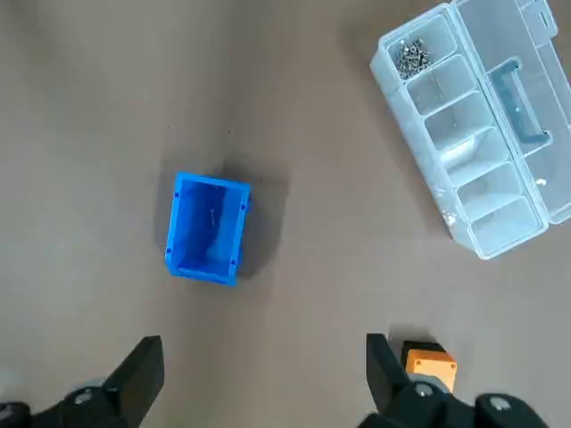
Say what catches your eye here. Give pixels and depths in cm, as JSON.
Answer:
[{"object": "blue storage box", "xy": [209, 228], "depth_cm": 60.7}, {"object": "orange block", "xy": [428, 362], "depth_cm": 56.8}]

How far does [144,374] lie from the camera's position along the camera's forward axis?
0.120 m

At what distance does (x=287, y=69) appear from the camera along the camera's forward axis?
0.571 metres

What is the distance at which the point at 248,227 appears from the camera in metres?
0.608

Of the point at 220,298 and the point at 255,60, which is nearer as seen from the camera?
the point at 255,60

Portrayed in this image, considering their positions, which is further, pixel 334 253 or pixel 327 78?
pixel 334 253

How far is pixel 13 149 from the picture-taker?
0.598 meters

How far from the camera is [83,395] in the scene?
0.316 feet

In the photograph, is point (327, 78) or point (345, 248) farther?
point (345, 248)

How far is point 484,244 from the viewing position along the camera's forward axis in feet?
1.722

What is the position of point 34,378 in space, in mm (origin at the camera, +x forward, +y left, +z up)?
(653, 480, -311)

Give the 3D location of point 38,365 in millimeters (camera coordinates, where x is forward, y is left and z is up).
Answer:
(650, 470, -284)

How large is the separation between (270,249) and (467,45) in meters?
0.427

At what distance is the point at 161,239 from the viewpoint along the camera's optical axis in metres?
0.614

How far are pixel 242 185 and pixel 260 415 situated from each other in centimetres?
44.7

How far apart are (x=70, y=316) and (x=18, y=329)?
0.342 ft

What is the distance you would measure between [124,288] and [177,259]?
0.470ft

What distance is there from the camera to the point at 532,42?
0.506 metres
